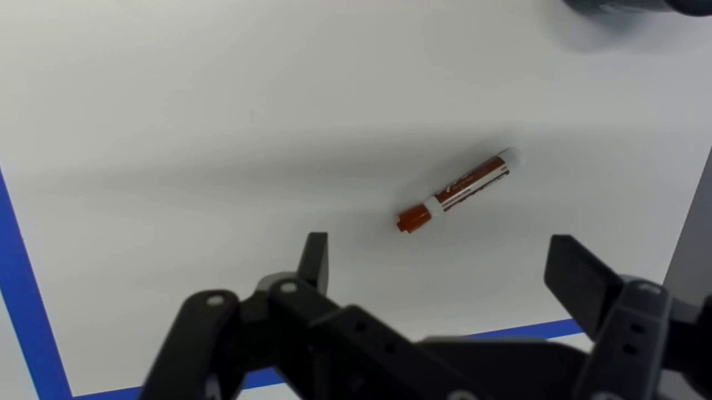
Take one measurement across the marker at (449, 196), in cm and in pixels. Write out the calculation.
Actual size ≈ 12.3 cm
Edges: (399, 227), (519, 154)
Size in pixels = √((519 − 399)² + (227 − 154)²) = 140 px
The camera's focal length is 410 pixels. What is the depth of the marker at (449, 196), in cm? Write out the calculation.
Distance from the camera = focal length × actual size ÷ size in pixels = 410 × 12.3 ÷ 140 = 36.0 cm
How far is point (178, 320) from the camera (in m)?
0.10
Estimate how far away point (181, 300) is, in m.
0.33
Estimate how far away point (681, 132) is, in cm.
39.1
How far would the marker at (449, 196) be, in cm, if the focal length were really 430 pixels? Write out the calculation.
Distance from the camera = focal length × actual size ÷ size in pixels = 430 × 12.3 ÷ 140 = 37.8 cm
